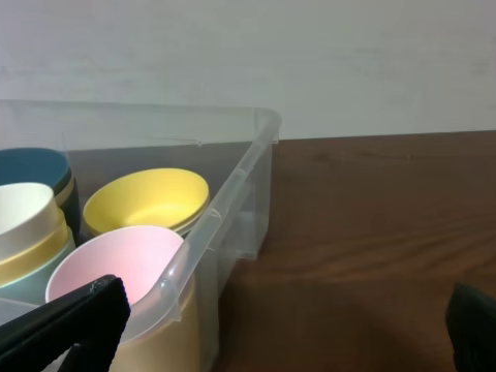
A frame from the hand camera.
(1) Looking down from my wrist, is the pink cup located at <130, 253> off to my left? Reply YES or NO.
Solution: YES.
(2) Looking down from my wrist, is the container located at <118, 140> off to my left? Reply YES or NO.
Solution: YES.
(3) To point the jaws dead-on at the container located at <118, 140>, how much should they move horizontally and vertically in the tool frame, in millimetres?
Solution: 202 millimetres left, 48 millimetres down.
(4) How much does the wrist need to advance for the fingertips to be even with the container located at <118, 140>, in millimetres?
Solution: About 319 millimetres.
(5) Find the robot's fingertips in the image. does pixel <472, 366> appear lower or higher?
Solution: Lower.
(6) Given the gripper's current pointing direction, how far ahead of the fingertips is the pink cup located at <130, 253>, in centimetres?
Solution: About 9.9 centimetres.
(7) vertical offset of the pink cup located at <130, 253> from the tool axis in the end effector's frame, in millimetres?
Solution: 55 millimetres down.
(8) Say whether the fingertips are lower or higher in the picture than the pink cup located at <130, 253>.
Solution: Lower.
